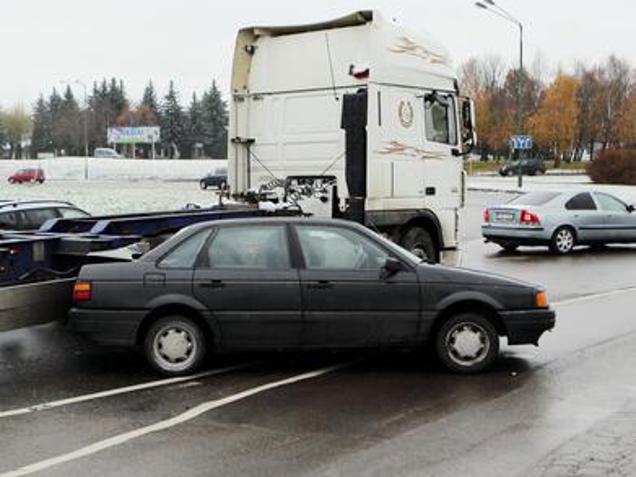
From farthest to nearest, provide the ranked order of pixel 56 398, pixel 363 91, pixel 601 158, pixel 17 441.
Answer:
pixel 601 158, pixel 363 91, pixel 56 398, pixel 17 441

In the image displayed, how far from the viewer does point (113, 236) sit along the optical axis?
9.72 meters

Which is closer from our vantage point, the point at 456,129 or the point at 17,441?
the point at 17,441

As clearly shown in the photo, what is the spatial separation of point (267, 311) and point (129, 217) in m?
3.70

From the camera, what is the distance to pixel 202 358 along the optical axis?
8060 millimetres

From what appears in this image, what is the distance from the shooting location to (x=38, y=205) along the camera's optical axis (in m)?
12.8

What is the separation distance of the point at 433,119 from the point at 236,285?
6023 millimetres

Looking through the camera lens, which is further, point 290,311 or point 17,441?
point 290,311

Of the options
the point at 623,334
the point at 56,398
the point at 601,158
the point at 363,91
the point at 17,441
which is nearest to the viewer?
the point at 17,441

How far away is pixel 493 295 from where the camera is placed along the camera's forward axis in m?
8.10

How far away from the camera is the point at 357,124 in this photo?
12002mm

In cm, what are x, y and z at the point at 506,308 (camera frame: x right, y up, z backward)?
(169, -63, -808)

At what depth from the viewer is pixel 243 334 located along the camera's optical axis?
798 cm

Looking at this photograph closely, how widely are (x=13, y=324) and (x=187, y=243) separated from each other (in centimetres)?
176

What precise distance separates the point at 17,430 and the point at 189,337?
6.41 feet

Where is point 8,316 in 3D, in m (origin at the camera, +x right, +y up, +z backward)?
(-2.80, -0.71, -8.20)

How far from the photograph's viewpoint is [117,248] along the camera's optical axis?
962 centimetres

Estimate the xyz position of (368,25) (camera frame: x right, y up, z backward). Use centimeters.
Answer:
(68, 286, -1226)

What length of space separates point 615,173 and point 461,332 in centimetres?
5356

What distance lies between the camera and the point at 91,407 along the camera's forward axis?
7055 millimetres

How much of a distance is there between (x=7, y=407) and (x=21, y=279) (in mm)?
1834

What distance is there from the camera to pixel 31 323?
8.42 meters
